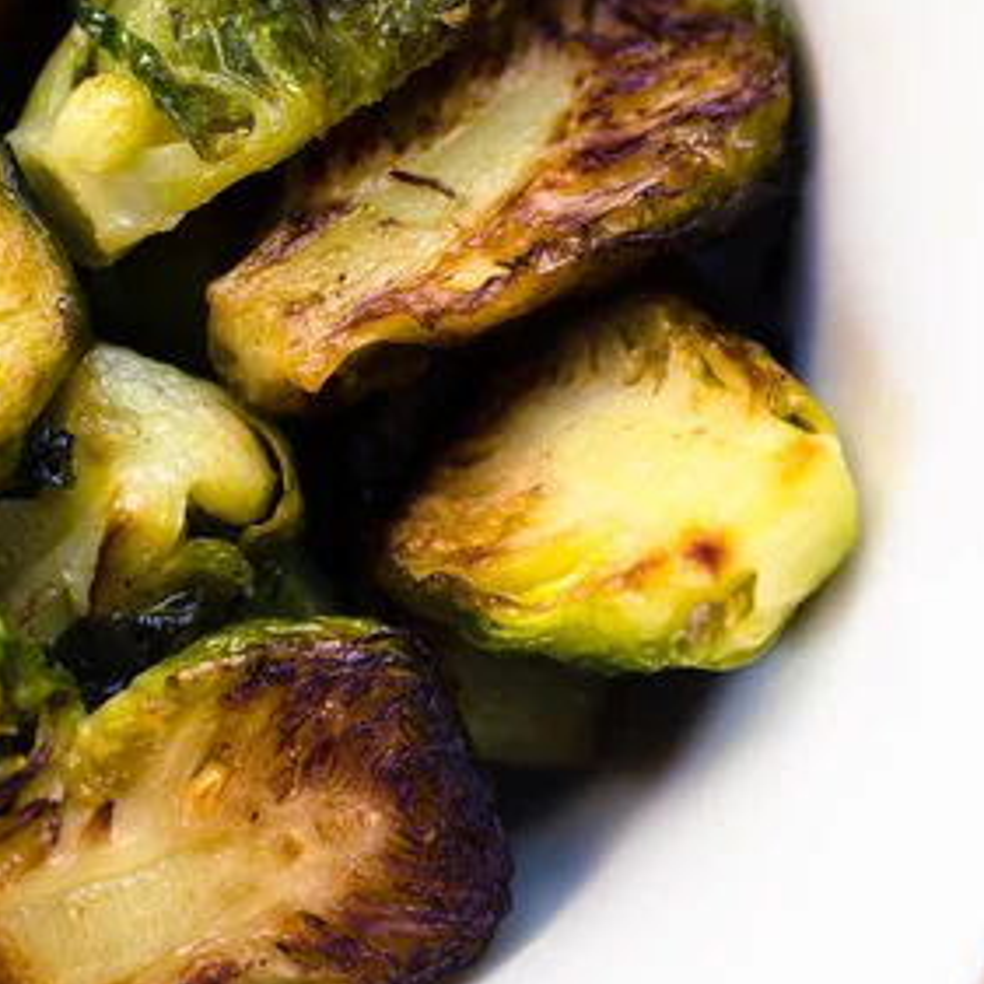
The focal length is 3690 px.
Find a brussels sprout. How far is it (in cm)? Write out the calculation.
Position in the image: (509, 173)
Edges: (215, 362), (775, 19)
Size in pixels = √((775 - 215)² + (362 - 19)²) = 657 px
Real size ≈ 3.8 cm
Distance from the camera = focal length · real size / size in pixels = 3690 · 3.8 / 657 = 21.3 cm
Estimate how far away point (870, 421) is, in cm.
21.6
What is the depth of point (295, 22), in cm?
20.8
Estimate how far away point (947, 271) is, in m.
0.210
